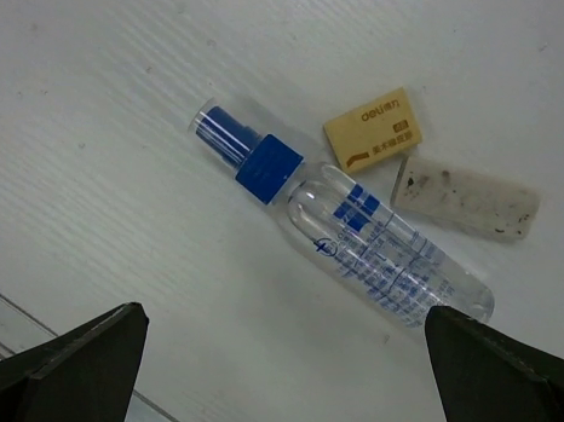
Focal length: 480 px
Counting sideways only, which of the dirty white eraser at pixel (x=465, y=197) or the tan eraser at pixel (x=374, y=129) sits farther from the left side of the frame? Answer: the dirty white eraser
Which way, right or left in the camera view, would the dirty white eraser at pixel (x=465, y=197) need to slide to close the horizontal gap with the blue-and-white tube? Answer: left
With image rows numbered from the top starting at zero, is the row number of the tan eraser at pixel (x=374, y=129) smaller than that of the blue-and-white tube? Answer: yes
